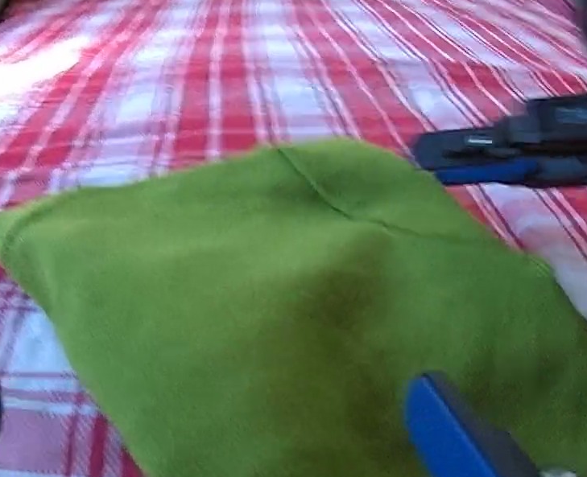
1. How far does the surface at (422, 279) sit from the surface at (205, 409)?
The distance of the surface at (205, 409) from the surface at (422, 279) is about 10.7 cm.
2. Say which is nearer to the lens: the surface at (137, 323) or the surface at (205, 409).
Between the surface at (137, 323) and the surface at (205, 409), the one closer to the camera is the surface at (205, 409).
3. From where this photo was taken, how far away is the surface at (106, 50)?
Relative to the camera, the surface at (106, 50) sits at a depth of 65.7 cm.
4. How far does the surface at (212, 336) sit from the surface at (523, 98)?
The surface at (523, 98) and the surface at (212, 336) are 55.0 cm apart.
5. As seen in the photo, which lies farther from the camera: the surface at (523, 98) or the surface at (422, 279)?
For the surface at (523, 98) versus the surface at (422, 279), the deeper object is the surface at (523, 98).
